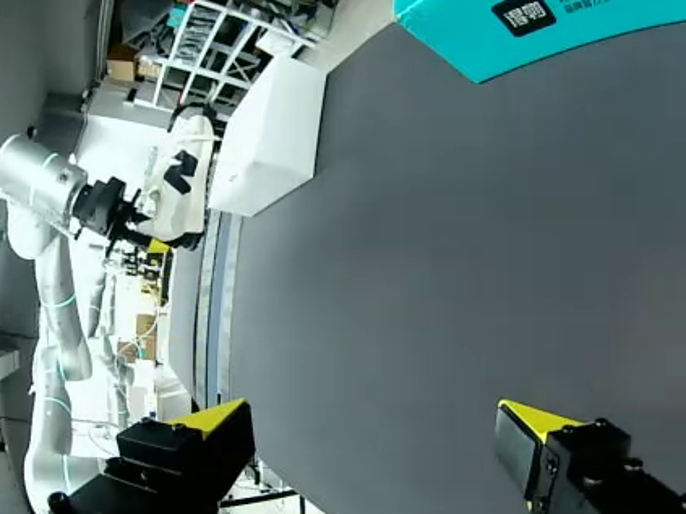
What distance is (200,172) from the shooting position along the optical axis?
56.8cm

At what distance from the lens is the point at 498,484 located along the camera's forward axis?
0.912ft

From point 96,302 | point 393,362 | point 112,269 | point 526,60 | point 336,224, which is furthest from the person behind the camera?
point 112,269

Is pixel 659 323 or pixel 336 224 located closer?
pixel 659 323

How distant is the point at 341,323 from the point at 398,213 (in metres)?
0.205

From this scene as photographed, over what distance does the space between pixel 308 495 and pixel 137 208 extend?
25.25 inches

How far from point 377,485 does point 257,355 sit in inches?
19.99

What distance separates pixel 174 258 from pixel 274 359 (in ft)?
11.403

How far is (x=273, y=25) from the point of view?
9.267 feet

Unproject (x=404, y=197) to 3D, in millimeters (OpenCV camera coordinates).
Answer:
(88, -87, 482)

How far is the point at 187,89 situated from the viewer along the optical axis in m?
3.876

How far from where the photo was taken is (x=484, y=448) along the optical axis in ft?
1.004

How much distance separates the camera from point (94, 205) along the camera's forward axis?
431 mm

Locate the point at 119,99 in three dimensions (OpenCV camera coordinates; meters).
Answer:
(-3.470, -2.452, 3.989)

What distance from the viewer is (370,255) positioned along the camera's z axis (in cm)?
52.4

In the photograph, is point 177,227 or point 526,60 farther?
point 177,227

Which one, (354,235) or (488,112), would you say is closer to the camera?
(488,112)

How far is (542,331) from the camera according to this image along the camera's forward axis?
0.284 meters

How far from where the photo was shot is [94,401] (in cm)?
170.7

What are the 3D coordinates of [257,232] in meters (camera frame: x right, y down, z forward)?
(-0.248, -0.072, 0.962)

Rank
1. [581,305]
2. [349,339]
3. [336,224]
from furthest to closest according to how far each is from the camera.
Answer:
[336,224]
[349,339]
[581,305]

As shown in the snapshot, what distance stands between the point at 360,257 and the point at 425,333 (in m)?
0.180

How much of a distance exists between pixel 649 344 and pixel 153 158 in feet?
15.224
